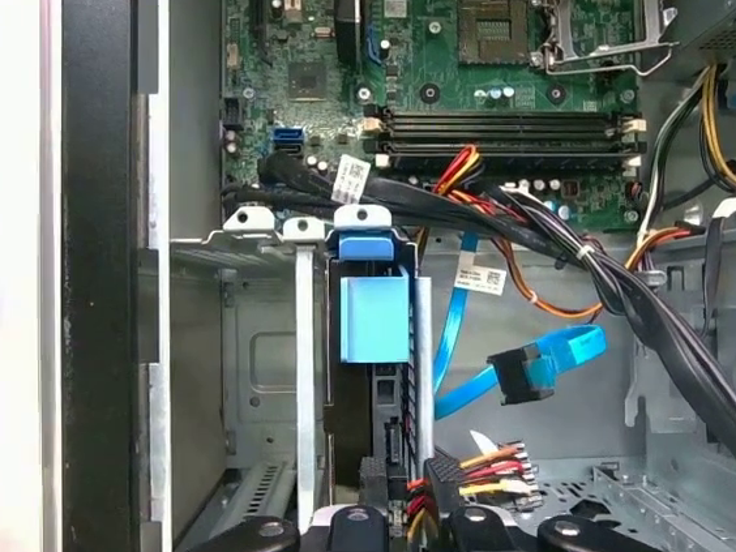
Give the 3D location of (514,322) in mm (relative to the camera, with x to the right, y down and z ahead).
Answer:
(90, 29, 316)

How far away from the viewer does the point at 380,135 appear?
290 mm

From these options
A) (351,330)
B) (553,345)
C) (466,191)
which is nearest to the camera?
(351,330)

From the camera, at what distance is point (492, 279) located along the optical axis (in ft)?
0.847

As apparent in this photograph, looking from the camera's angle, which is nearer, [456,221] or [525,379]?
[525,379]

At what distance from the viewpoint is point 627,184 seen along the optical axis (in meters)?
0.302

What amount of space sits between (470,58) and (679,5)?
11.3 centimetres

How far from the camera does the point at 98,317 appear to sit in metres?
0.139

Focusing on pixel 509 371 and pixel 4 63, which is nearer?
pixel 509 371

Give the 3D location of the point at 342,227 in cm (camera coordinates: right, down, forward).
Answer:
(-0.8, -1.5, 15.8)

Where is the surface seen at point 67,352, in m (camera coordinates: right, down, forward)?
(-0.081, 0.021, 0.138)

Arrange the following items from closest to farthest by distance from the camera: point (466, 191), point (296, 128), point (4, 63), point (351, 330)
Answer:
point (351, 330), point (466, 191), point (296, 128), point (4, 63)

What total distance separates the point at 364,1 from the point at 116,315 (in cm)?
18.8

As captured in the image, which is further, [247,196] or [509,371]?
[247,196]

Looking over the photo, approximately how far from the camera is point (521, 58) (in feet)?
1.000

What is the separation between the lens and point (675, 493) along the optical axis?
0.277 metres

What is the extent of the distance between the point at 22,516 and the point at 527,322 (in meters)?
0.326

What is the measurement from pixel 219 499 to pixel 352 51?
237 millimetres

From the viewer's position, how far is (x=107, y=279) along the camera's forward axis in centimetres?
13.9

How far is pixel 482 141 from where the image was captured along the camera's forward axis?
29.9 cm

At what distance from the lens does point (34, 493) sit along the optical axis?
0.307 meters

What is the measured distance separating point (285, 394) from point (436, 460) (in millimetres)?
172

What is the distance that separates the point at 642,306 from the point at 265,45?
0.801 ft
